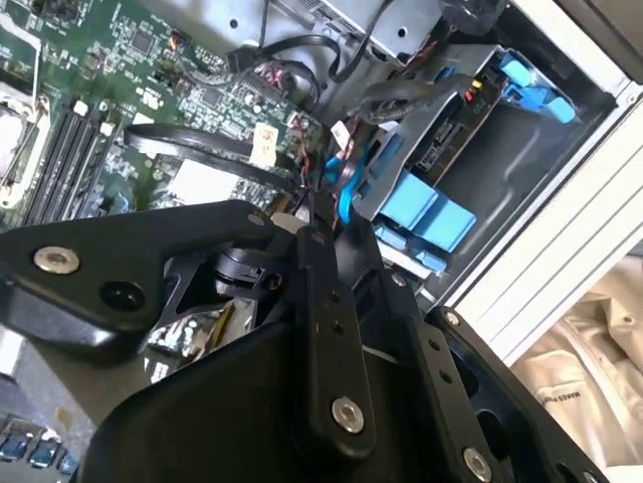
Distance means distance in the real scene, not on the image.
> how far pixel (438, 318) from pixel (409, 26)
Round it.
19 cm.
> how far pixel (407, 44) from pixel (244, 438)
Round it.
23 cm.
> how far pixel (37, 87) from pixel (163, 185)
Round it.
11 cm.
